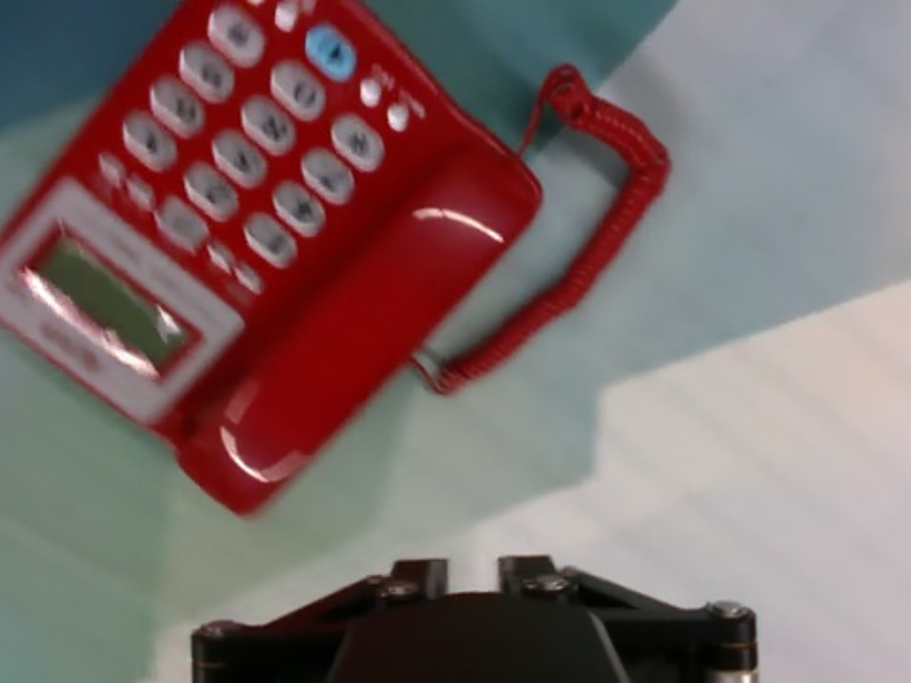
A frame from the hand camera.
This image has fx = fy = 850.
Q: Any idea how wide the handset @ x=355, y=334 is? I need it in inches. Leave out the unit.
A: 1.9
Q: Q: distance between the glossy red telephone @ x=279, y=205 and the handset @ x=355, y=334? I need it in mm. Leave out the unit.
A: 64
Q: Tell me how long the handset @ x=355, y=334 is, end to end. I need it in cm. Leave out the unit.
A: 20.0
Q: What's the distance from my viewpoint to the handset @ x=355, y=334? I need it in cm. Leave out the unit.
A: 37.5
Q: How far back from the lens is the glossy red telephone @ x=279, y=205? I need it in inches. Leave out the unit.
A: 13.9
